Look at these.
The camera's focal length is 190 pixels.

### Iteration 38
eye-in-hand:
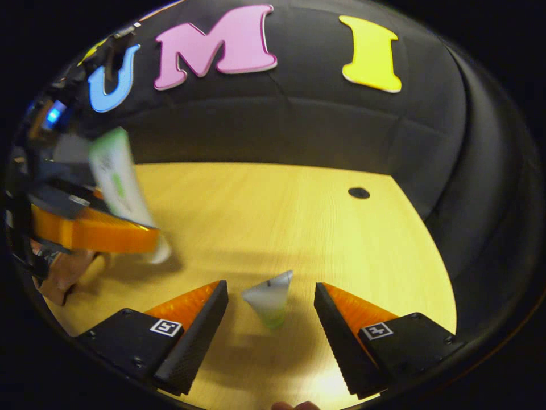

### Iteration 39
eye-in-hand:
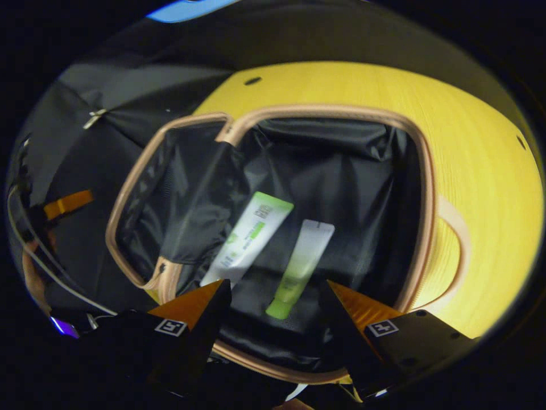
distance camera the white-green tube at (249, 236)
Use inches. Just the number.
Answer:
7.9
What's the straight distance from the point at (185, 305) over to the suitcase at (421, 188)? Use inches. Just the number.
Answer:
8.4
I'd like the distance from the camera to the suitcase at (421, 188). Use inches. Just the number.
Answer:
4.9
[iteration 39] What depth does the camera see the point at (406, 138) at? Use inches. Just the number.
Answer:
5.6
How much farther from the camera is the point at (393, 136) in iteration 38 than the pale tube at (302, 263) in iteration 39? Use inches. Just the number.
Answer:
8.1
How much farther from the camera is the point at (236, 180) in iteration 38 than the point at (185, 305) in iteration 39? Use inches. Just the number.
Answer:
15.3
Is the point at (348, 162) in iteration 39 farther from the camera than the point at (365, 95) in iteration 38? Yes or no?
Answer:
no
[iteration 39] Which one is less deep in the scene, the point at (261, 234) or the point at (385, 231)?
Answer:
point at (385, 231)
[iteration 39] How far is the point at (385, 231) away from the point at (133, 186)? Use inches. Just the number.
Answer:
15.4
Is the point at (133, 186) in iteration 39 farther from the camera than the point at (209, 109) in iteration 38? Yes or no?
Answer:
no
